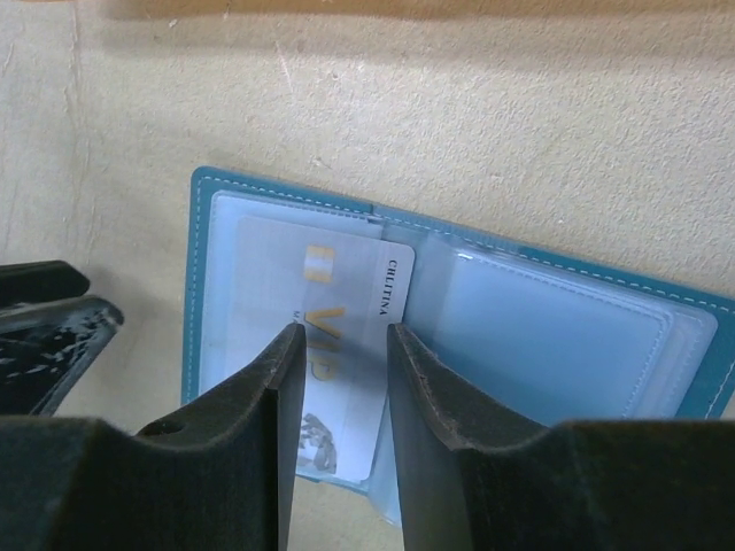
the spot at pixel column 465, row 409 z-depth (cm): 8.3
distant one of the spot at pixel column 559, row 394, the spot at pixel column 154, row 253: spot at pixel column 154, row 253
the spot at pixel column 713, row 358 or the spot at pixel column 318, row 288 farther away: spot at pixel column 318, row 288
the spot at pixel column 438, row 130 range from camera (cm): 13.5
the spot at pixel column 465, row 409 to the spot at pixel column 438, row 130 straight line (cm): 8.0
measured depth of the spot at pixel column 261, row 40 (cm): 14.5
